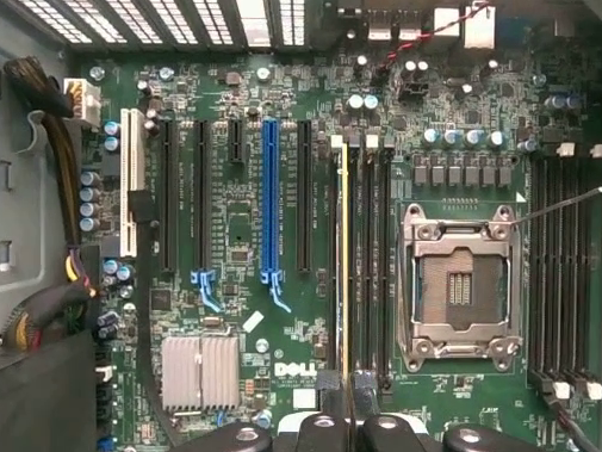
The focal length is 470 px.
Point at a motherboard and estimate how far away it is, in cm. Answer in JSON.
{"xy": [284, 221], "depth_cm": 28.8}
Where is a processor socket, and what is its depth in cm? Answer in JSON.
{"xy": [458, 283], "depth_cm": 28.9}
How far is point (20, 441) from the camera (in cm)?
19.2
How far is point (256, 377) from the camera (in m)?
0.288
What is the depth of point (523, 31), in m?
0.286
